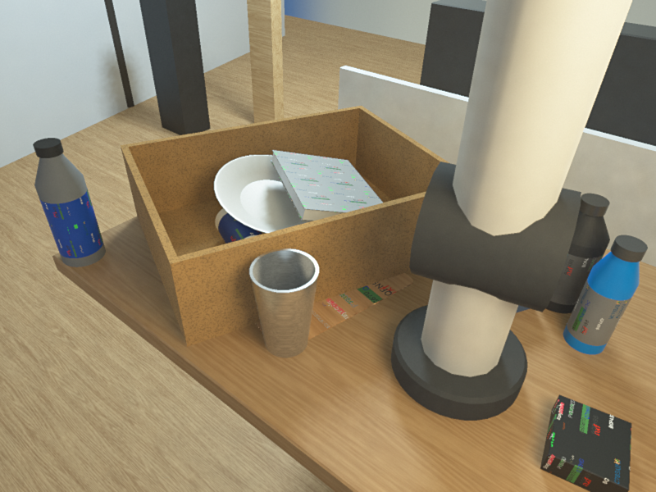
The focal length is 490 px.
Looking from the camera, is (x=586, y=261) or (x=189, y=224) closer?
(x=586, y=261)

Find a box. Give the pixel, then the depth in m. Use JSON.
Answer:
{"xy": [588, 447], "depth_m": 0.440}

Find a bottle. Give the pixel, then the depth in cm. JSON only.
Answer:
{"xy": [605, 296], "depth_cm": 51.6}

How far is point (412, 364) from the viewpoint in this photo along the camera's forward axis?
499 millimetres

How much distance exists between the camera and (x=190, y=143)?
0.732m

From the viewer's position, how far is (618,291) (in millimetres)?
506

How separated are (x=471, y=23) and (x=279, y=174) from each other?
1.224 metres

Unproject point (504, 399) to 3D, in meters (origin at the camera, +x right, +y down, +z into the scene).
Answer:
(0.172, 0.150, 0.475)

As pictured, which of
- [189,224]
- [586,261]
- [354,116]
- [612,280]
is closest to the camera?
[612,280]

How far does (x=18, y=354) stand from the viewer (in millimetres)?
1641

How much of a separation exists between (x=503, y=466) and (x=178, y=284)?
360mm

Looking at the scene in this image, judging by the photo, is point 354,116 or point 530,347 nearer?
point 530,347

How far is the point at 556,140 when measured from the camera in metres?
0.326

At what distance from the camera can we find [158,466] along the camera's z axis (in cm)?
134.2

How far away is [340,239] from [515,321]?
0.789 ft

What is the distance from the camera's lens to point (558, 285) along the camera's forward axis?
597 millimetres

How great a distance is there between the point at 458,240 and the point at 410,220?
22.3 centimetres

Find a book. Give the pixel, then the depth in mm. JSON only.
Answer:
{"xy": [321, 185], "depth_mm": 669}

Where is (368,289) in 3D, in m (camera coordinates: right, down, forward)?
(0.053, 0.057, 0.641)

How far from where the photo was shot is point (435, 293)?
0.471 metres
